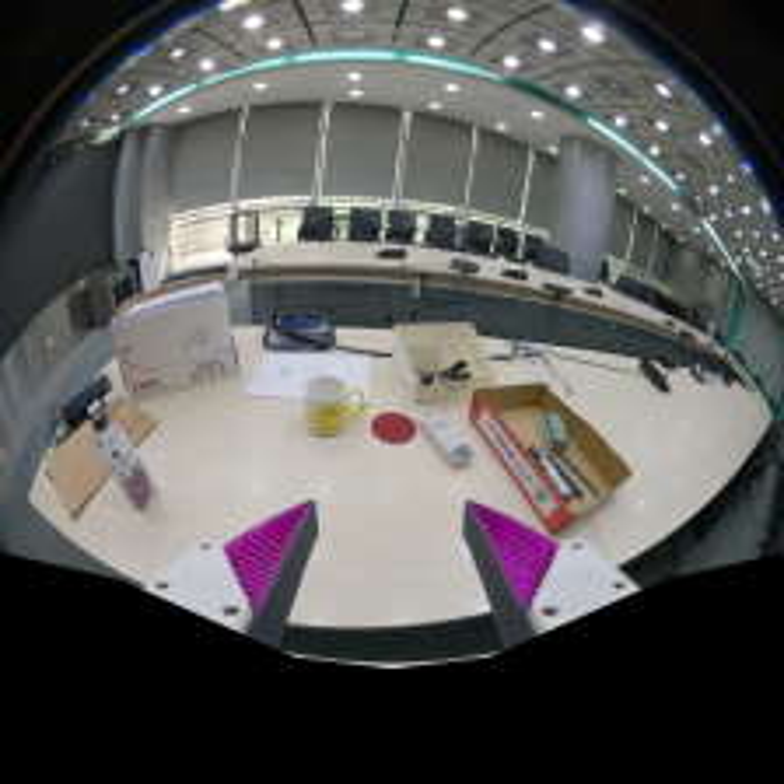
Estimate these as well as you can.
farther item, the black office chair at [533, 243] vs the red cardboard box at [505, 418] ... the black office chair
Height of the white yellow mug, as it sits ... 8.7cm
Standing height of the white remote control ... 2.7cm
